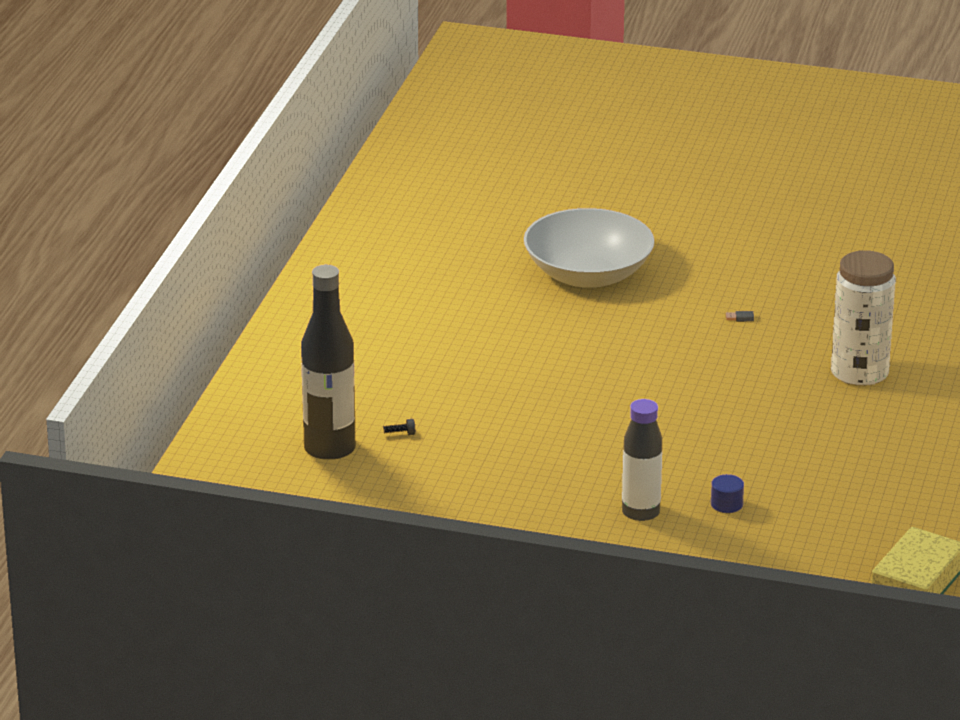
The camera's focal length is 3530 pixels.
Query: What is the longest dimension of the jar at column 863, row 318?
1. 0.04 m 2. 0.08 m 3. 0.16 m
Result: 3. 0.16 m
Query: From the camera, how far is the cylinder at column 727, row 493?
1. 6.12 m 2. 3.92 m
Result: 2. 3.92 m
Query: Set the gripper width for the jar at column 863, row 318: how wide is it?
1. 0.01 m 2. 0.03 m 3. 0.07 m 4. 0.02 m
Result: 3. 0.07 m
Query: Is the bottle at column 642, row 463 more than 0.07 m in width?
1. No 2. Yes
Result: 1. No
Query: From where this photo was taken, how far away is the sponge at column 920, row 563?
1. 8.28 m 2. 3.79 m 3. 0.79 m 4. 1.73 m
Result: 2. 3.79 m
